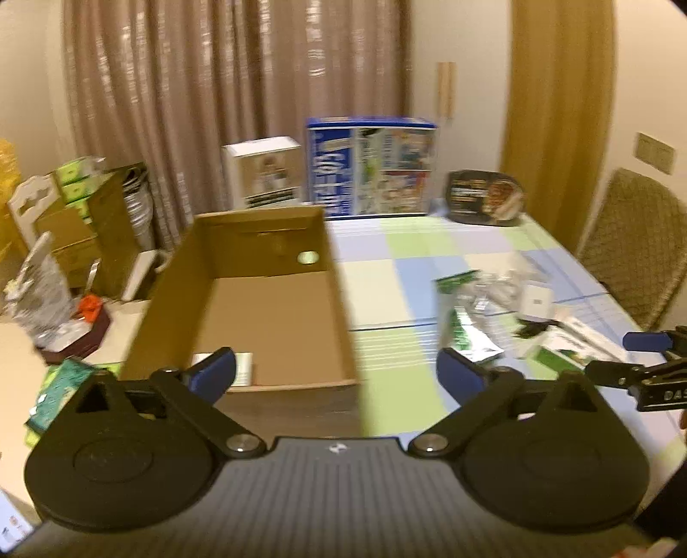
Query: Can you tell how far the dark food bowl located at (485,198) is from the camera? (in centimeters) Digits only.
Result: 68.5
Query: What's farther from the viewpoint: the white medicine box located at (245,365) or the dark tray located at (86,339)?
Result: dark tray
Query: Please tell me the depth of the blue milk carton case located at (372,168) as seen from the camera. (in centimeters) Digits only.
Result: 65.8
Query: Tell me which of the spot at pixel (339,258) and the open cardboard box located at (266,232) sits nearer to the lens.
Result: open cardboard box located at (266,232)
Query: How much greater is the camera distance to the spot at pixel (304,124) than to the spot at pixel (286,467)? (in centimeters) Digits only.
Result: 139.7
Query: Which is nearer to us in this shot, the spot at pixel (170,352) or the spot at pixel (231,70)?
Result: spot at pixel (170,352)
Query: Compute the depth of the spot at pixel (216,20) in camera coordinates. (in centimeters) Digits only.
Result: 104.9
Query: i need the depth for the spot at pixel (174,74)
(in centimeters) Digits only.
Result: 115.8
